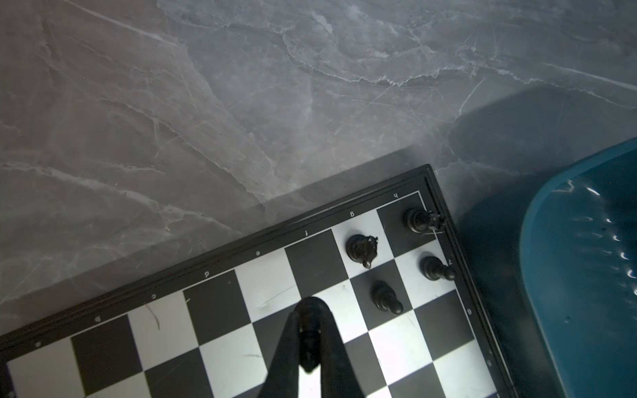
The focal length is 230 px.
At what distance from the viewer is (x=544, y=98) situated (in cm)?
21.8

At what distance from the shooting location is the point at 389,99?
20.0 centimetres

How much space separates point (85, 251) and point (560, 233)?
379mm

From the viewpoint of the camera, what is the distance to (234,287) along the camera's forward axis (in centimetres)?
15.4

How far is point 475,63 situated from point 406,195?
0.473ft

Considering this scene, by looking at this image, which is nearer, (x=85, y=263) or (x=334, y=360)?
(x=334, y=360)

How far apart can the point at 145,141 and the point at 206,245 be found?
9.1 cm

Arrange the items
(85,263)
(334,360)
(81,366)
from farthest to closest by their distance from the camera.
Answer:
(85,263)
(81,366)
(334,360)

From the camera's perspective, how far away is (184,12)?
0.612 feet

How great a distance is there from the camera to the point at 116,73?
0.176 metres

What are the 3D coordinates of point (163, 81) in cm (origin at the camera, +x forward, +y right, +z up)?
(18.0, -12.6, 8.9)

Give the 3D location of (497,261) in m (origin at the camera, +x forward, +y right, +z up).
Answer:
(0.151, 0.114, -0.037)

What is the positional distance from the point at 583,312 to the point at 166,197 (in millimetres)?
349

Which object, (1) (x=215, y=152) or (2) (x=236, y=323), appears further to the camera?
(1) (x=215, y=152)

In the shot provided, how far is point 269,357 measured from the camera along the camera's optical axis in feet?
0.502

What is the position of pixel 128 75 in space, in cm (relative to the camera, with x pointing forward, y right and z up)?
(17.7, -15.3, 9.3)

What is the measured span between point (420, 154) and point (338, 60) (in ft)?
0.342

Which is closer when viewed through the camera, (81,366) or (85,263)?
(81,366)

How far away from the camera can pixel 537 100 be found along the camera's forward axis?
8.53 inches

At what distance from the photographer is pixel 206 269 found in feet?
0.502

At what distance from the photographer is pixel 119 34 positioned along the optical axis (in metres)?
0.179

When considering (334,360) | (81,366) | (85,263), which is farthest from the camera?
(85,263)

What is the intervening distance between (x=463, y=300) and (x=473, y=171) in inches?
3.98
